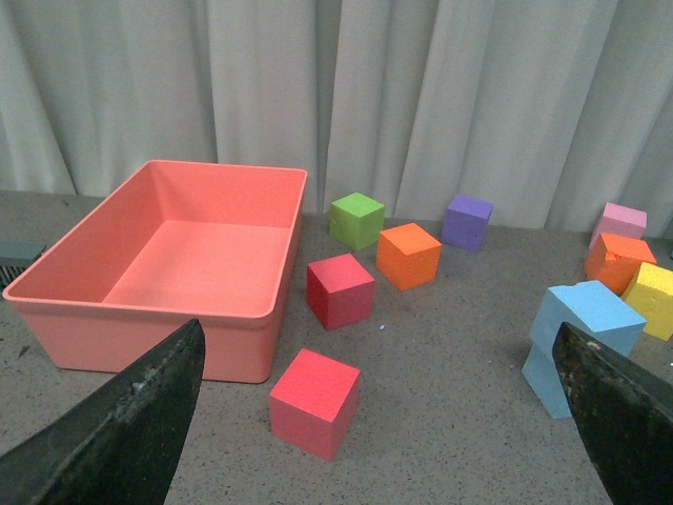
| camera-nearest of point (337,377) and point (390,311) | point (337,377) |
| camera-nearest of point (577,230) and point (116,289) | point (116,289) |
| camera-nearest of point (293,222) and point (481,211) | point (293,222) |
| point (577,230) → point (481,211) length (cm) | 23.0 |
